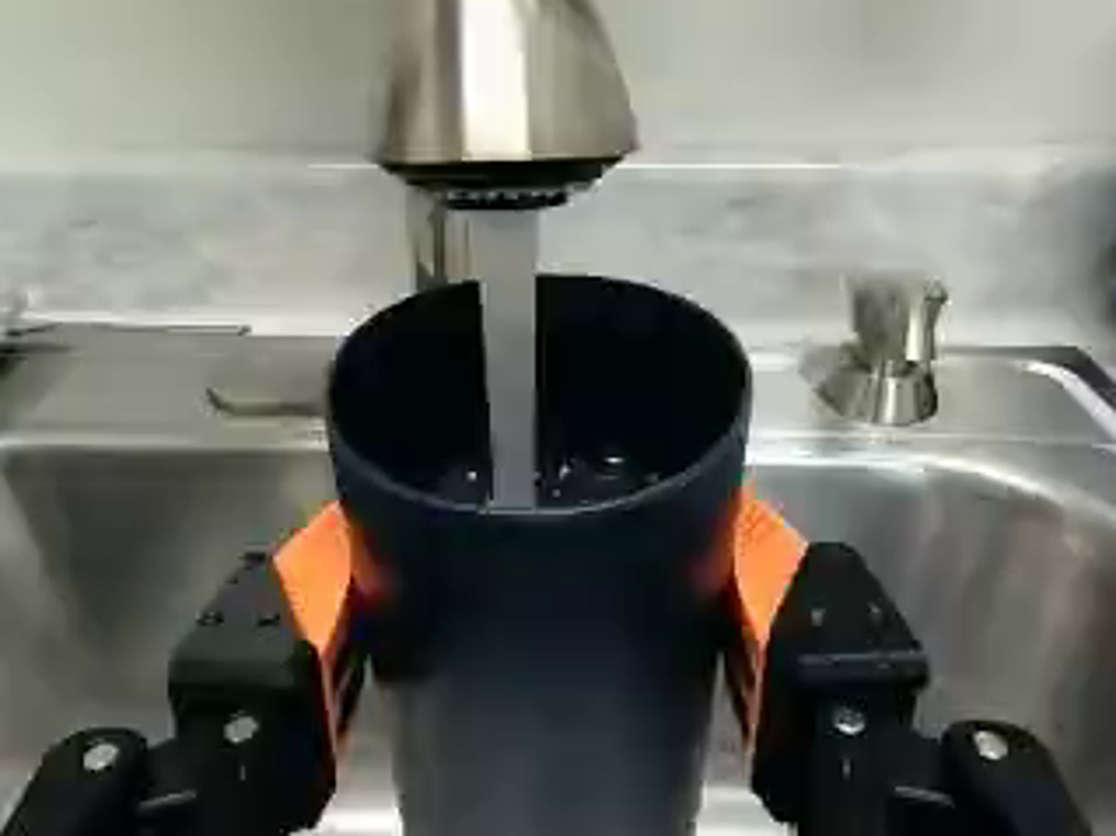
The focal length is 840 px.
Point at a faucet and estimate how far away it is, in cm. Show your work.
Position in the image: (879, 376)
Endpoints: (867, 420), (881, 274)
Size in pixels = sqrt((881 - 867)^2 + (420 - 274)^2) = 147 px
Actual size: about 6.6 cm
Depth = focal length * actual size / size in pixels = 840 * 6.6 / 147 = 37.7 cm
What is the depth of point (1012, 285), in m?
0.449
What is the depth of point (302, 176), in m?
0.457
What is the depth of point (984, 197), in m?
0.433
